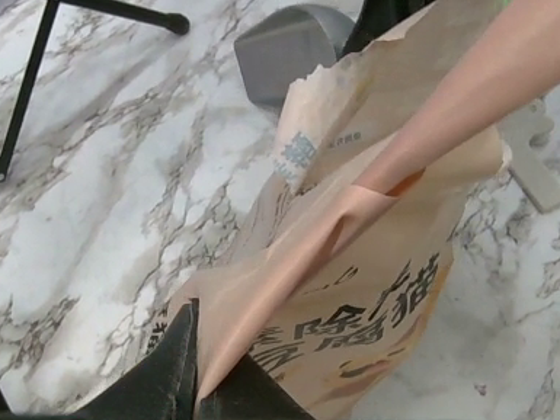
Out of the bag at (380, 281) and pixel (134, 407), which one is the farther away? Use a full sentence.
Checking the bag at (380, 281) against pixel (134, 407), the farther from the camera turns out to be the bag at (380, 281).
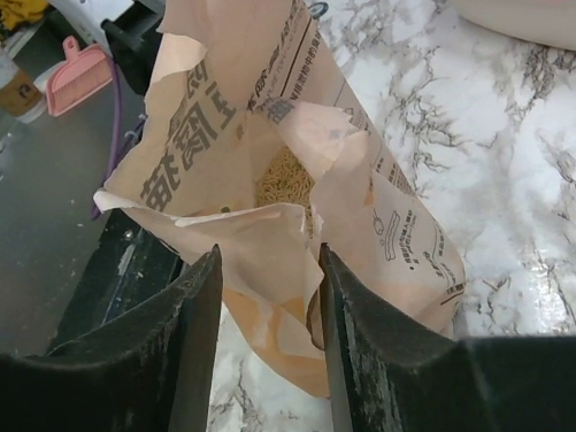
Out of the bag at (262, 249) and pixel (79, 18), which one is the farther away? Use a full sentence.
Checking the bag at (262, 249) against pixel (79, 18), the farther from the camera turns out to be pixel (79, 18).
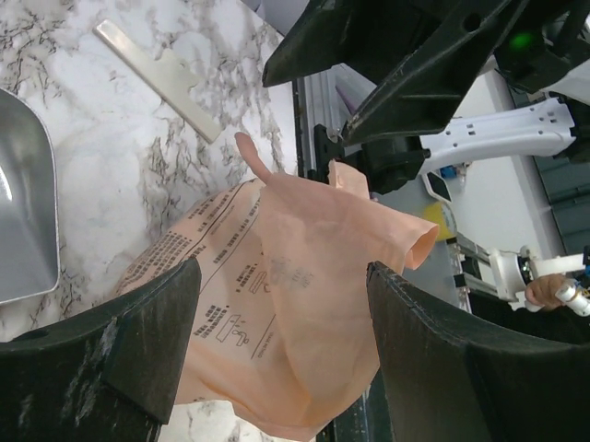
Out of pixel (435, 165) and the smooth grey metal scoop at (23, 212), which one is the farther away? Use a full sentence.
Checking pixel (435, 165) against the smooth grey metal scoop at (23, 212), the farther from the camera turns out to be pixel (435, 165).
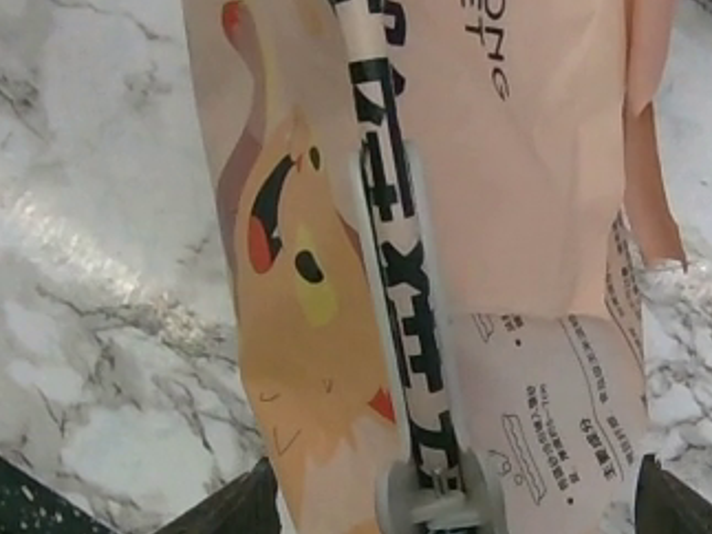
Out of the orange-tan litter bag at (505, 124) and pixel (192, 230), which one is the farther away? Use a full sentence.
Checking the orange-tan litter bag at (505, 124) against pixel (192, 230), the farther from the camera turns out to be pixel (192, 230).
